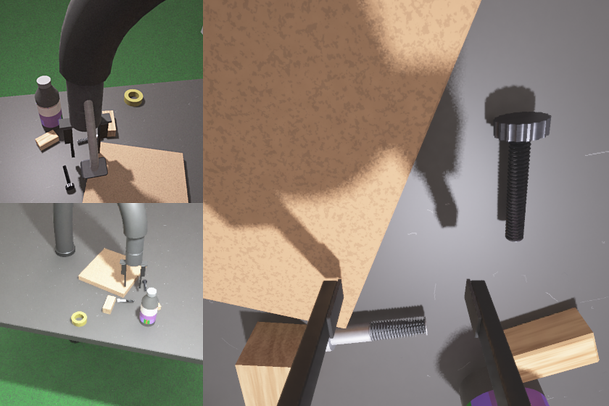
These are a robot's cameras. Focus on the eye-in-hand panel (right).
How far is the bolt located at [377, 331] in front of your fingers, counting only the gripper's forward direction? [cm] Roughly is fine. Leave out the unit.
2
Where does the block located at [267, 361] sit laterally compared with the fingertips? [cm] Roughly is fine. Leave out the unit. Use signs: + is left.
7
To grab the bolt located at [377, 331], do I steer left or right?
left
